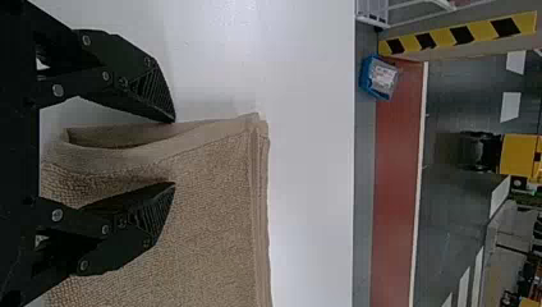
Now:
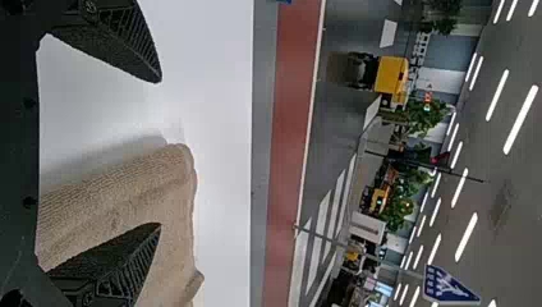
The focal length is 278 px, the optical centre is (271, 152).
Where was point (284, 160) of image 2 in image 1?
[388, 256]
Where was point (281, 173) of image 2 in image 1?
[385, 271]
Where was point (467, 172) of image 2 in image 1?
out of view
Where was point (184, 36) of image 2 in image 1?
[287, 234]
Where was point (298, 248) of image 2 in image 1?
out of view
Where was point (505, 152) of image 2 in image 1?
out of view
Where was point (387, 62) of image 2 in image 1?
[514, 140]
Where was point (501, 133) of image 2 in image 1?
out of view
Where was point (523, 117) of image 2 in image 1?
out of view
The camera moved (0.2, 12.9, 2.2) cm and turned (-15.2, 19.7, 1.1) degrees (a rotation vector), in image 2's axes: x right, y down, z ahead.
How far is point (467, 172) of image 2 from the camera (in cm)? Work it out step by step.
Same point in image 1: out of view, so can't triangulate
Depth by eye ≈ 751.4 cm
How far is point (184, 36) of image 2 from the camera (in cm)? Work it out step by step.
Same point in image 1: (287, 234)
Lens distortion: small
With the camera's turn undone = (287, 234) rotated by (15.2, -19.7, -1.1) degrees = (191, 160)
Disparity in y = 160 − 36 = 124 px
Pixels from centre = 160 − 152 = 8 px
Depth = (focal length × move down − pixels from centre × move ahead) ÷ disparity = (278 × 12.9 − 8 × 2.2) ÷ 124 = (3586.2 − 17.6) ÷ 124 = 3568.6 ÷ 124 = 28.8 cm
